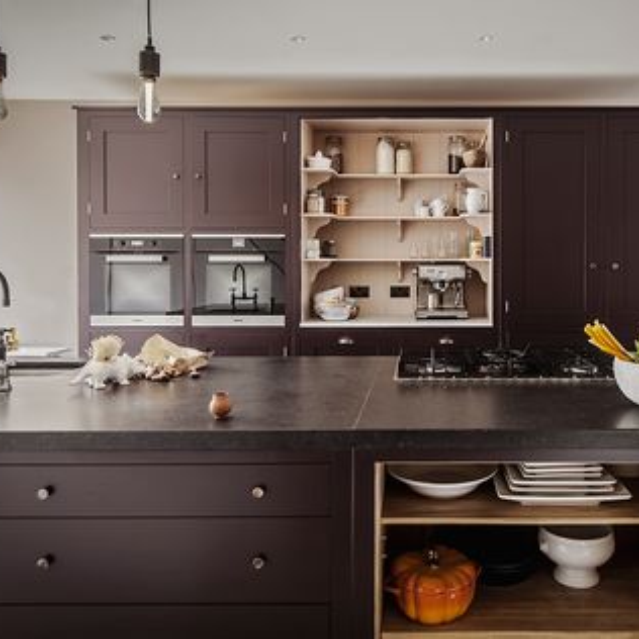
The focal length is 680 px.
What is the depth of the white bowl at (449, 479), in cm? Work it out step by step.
Edge pixels: (387, 471), (498, 471)
True size ≈ 27.3 cm
Size in pixels = 498 − 387 = 111 px
Depth = focal length × true size / size in pixels = 680 × 27.3 / 111 = 167.2 cm
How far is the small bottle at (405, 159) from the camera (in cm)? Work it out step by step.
Edge pixels: (404, 141), (405, 174)
True size ≈ 21.9 cm
Size in pixels = √((405 − 404)² + (174 − 141)²) = 33 px
Depth = focal length × true size / size in pixels = 680 × 21.9 / 33 = 451.3 cm
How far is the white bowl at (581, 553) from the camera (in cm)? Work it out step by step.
Edge pixels: (539, 549), (615, 549)
True size ≈ 19.1 cm
Size in pixels = 615 − 539 = 76 px
Depth = focal length × true size / size in pixels = 680 × 19.1 / 76 = 170.9 cm
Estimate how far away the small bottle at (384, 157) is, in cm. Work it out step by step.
Edge pixels: (385, 137), (385, 174)
True size ≈ 24.9 cm
Size in pixels = 174 − 137 = 37 px
Depth = focal length × true size / size in pixels = 680 × 24.9 / 37 = 457.6 cm
